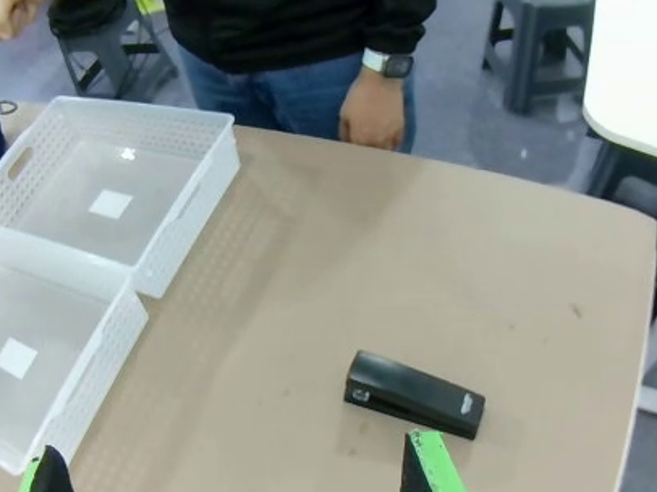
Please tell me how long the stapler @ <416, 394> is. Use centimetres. 11.2
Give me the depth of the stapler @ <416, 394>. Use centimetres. 45.3
